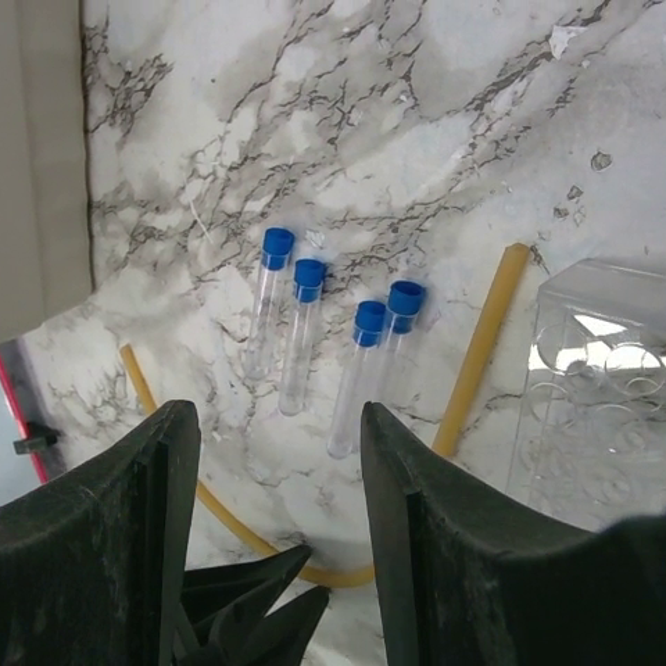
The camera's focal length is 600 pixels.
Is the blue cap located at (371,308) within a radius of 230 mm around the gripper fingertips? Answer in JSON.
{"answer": true}
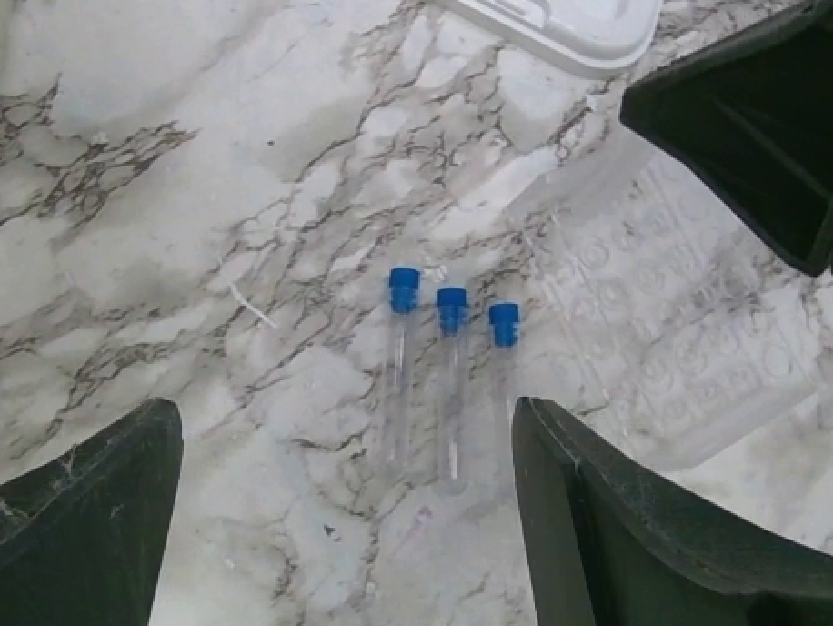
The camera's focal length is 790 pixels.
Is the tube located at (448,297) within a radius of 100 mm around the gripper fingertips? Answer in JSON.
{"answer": false}
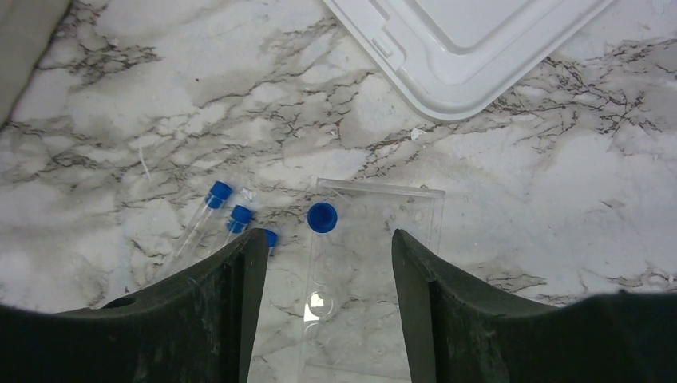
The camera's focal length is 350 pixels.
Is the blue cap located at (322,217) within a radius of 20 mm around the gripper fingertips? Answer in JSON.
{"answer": true}
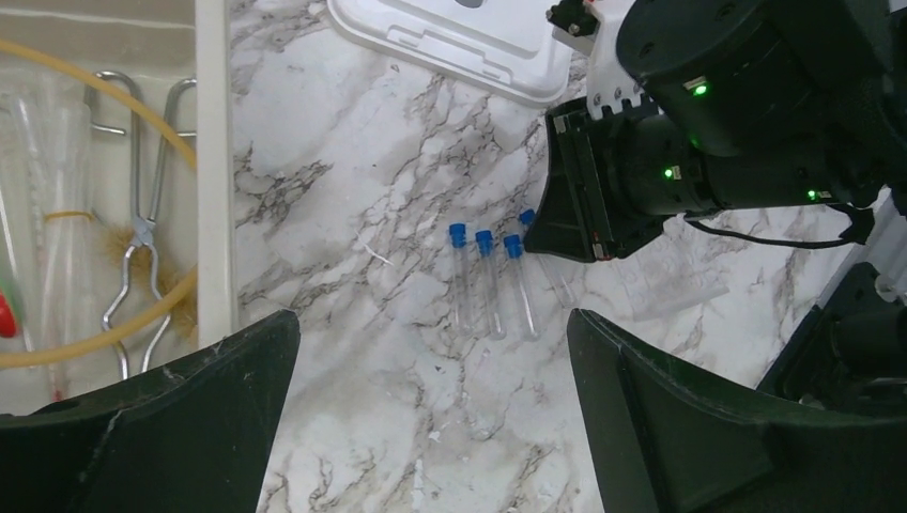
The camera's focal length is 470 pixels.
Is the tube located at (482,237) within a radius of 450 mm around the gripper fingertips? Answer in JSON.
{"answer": true}
